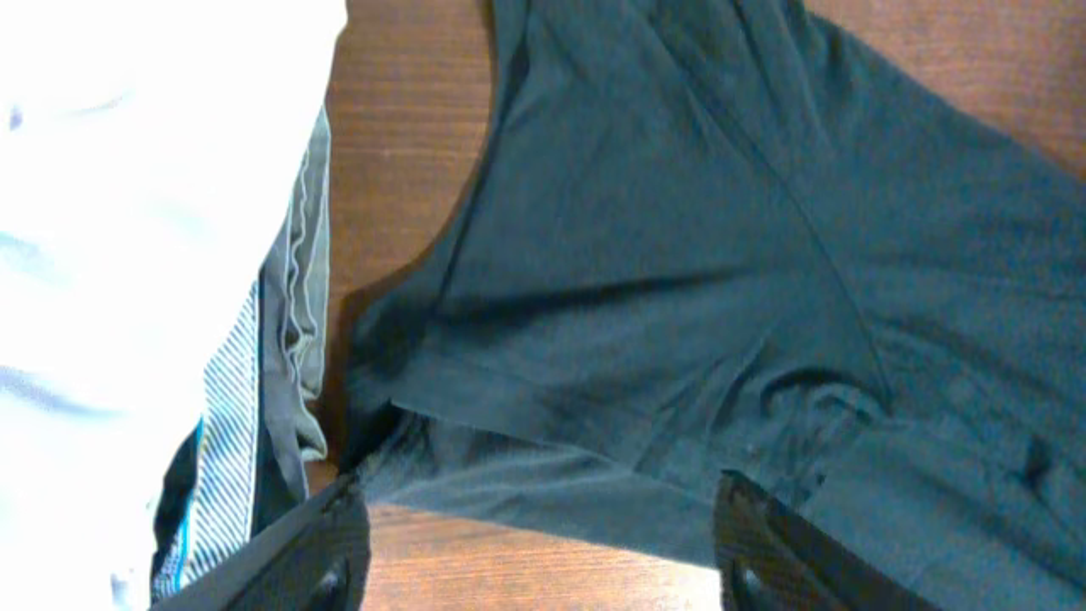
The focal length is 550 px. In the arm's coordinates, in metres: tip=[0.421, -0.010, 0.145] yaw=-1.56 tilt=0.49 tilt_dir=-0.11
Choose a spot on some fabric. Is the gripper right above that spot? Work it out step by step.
Fabric: pixel (749, 280)
Going straight down, the gripper lands at: (523, 389)
Offset right in the image ≈ 0.105 m
Offset up in the image ≈ 0.051 m
Image right, in the arm's axes = (cos(yaw), sin(yaw)) = (cos(-1.56), sin(-1.56)) = (0.011, -1.000)
Image up, in the arm's axes = (-sin(yaw), cos(yaw)) = (1.000, 0.011)
Move = offset right × image right + offset up × image up = 0.105 × (0.011, -1.000) + 0.051 × (1.000, 0.011) = (0.052, -0.104) m
Goal = tip + move = (0.421, -0.010) + (0.052, -0.104) = (0.473, -0.114) m
Distance to move = √(0.052² + (-0.104)²) = 0.116 m
Lined up (within 0.02 m)? 0.116 ≥ 0.02, so no
